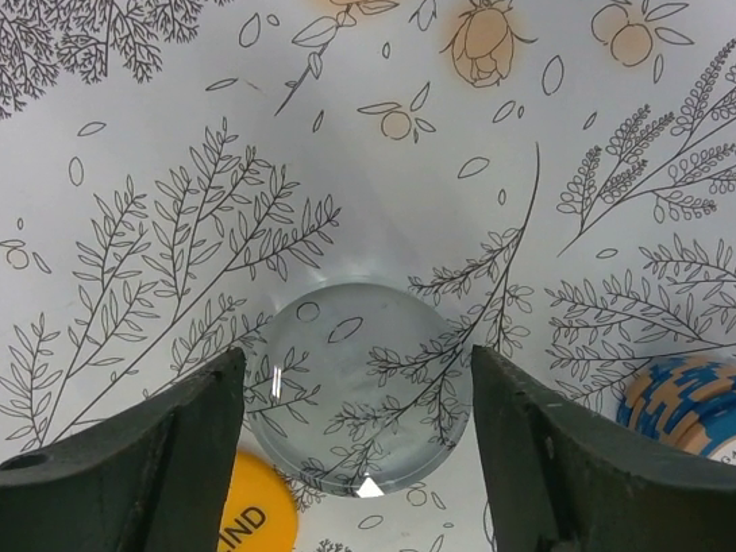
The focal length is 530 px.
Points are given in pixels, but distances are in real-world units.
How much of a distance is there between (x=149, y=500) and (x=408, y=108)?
109 millimetres

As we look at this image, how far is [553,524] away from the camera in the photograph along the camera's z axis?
3.36 inches

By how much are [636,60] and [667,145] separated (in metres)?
0.024

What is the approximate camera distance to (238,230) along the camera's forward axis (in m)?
0.145

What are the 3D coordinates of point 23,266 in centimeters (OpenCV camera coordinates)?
(-9.7, -0.3, 14.6)

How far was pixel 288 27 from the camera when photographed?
0.137m

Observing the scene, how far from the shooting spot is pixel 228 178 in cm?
14.3

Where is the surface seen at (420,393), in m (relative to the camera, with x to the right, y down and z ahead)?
(0.015, 0.034, 0.154)

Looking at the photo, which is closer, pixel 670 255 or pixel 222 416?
pixel 222 416

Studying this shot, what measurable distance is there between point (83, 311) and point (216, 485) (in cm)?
6.7

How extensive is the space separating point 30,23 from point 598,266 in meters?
0.164

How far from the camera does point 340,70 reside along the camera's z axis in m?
0.139

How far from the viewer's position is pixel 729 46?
0.455ft

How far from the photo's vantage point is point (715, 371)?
0.444 feet

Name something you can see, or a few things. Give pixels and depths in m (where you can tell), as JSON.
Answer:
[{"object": "orange button", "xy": [251, 522], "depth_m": 0.157}, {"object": "blue-and-orange chip", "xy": [712, 408], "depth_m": 0.123}, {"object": "clear round disc", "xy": [359, 390]}]

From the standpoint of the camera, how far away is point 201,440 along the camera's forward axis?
10.8 cm

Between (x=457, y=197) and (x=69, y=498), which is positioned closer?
(x=69, y=498)

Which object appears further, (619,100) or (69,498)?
(619,100)
